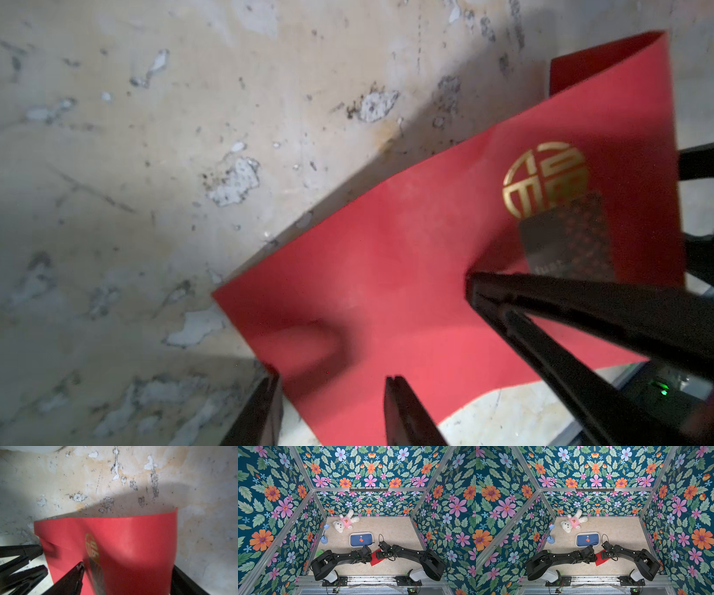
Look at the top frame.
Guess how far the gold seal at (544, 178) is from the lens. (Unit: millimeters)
roughly 112 mm

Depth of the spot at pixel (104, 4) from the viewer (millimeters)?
roughly 62 mm

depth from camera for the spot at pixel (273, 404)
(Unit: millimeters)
roughly 83 mm

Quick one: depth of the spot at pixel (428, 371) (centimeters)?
roughly 12.4 cm

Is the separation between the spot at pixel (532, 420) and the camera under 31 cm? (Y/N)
Y

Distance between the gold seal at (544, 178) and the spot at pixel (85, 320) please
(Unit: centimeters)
roughly 14.8 cm

